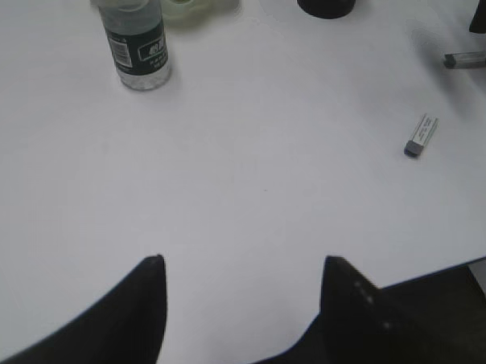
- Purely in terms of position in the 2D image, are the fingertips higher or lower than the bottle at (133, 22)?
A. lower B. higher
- A
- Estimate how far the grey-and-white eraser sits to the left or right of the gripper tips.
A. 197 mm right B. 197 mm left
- A
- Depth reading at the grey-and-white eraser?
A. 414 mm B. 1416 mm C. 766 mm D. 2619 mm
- A
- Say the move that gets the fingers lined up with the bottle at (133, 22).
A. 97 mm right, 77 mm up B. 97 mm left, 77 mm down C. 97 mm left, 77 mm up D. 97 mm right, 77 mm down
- C
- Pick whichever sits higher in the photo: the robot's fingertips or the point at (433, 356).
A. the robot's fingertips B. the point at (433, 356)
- A
